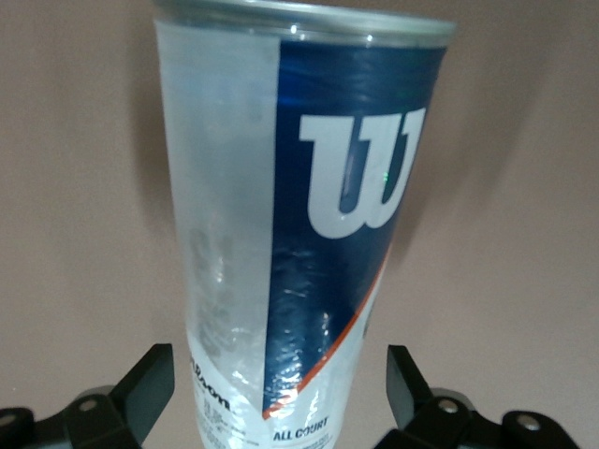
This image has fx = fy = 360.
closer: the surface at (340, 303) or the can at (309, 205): the can at (309, 205)
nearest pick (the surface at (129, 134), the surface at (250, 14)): the surface at (250, 14)
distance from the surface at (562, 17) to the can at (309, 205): 11.7 centimetres
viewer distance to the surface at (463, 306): 19.5 centimetres
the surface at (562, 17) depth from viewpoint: 12.4 centimetres
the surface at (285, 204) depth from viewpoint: 8.4 centimetres
